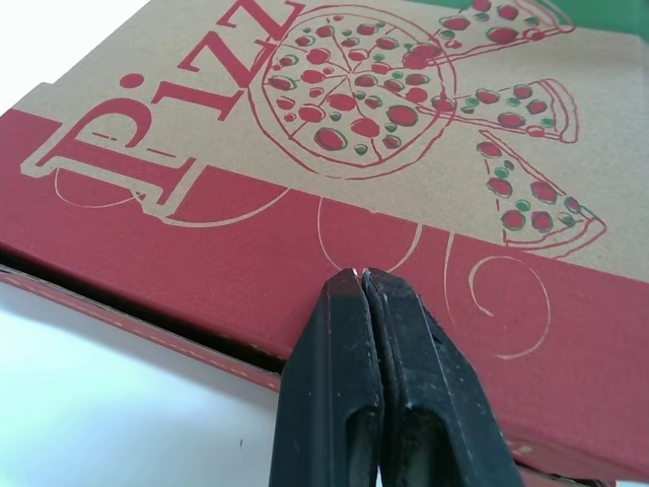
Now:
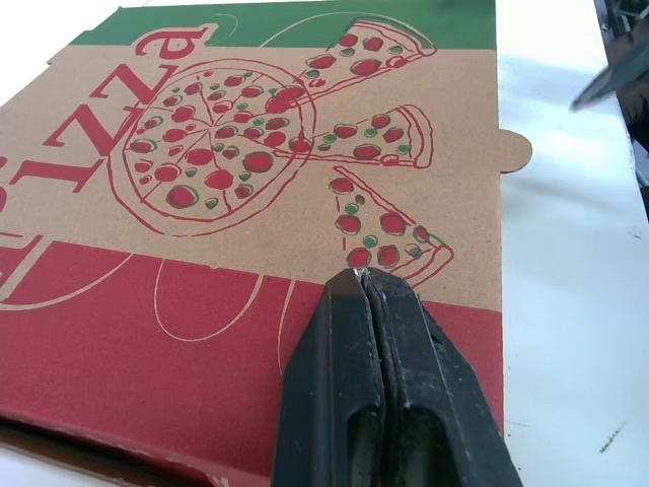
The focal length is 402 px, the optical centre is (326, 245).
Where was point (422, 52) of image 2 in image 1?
[560, 27]
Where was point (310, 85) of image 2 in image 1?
[447, 46]
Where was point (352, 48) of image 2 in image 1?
[486, 13]
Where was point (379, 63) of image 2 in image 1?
[516, 33]
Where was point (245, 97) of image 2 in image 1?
[381, 49]
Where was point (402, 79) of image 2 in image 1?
[540, 55]
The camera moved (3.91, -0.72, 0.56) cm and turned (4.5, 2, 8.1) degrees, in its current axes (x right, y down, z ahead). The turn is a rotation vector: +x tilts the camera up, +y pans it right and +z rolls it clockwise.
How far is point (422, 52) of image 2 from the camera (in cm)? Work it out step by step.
In image 1: (560, 27)
Lens distortion: small
Corrected for the turn = (560, 27) rotated by (-4.5, -2, -8.1) degrees = (504, 42)
Disparity in x = 504 - 422 = 82 px
Pixels from centre = 504 - 326 = 178 px
Depth = (focal length * move right - pixels from centre * move ahead) / disparity = (402 * 3.91 - 178 * 0.56) / 82 = (1571.82 - 99.68) / 82 = 1472.14 / 82 = 18.0 cm
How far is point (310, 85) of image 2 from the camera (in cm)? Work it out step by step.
In image 1: (447, 46)
Lens distortion: small
Corrected for the turn = (447, 46) rotated by (-4.5, -2, -8.1) degrees = (402, 72)
Disparity in x = 402 - 310 = 92 px
Pixels from centre = 402 - 326 = 76 px
Depth = (focal length * move right - pixels from centre * move ahead) / disparity = (402 * 3.91 - 76 * 0.56) / 92 = (1571.82 - 42.56) / 92 = 1529.26 / 92 = 16.6 cm
